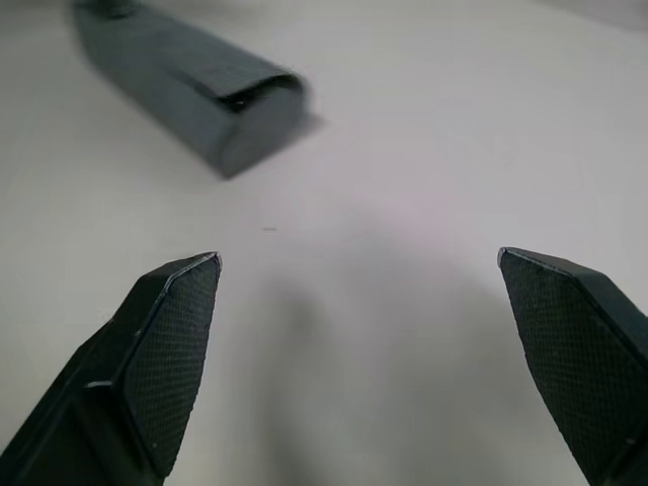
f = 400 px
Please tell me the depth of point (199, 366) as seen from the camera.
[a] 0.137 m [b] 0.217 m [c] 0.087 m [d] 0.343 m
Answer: c
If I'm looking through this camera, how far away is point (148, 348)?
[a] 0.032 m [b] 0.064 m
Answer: b
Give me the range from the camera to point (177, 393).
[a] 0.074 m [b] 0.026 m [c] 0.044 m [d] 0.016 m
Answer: a
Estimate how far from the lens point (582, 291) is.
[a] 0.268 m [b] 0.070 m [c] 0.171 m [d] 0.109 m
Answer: b
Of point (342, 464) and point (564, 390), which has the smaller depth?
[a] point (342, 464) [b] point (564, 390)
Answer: b
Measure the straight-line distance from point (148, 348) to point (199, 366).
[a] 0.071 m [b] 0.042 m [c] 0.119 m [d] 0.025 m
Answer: d
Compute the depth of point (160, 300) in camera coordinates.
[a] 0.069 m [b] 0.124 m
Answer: a
